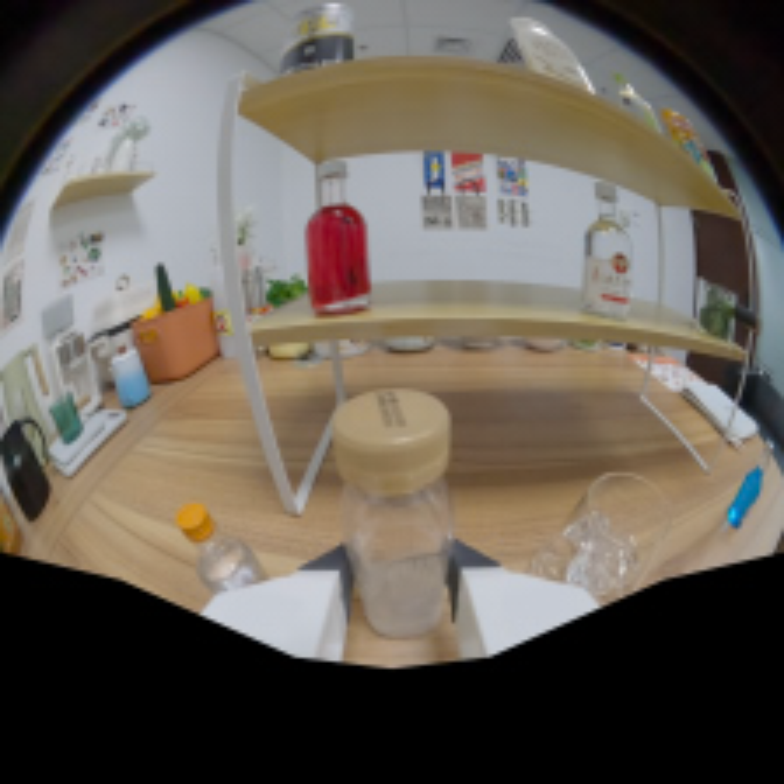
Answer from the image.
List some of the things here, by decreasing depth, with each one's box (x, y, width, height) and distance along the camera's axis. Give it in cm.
orange basket: [133, 298, 87, 84]; 50.6 cm
red liquid bottle: [304, 161, 67, 154]; 15.6 cm
clear glass liquor bottle: [581, 182, 53, 136]; 15.0 cm
bottle with orange cap: [175, 504, 91, 88]; 11.7 cm
clear glass cup: [528, 472, 144, 134]; 11.2 cm

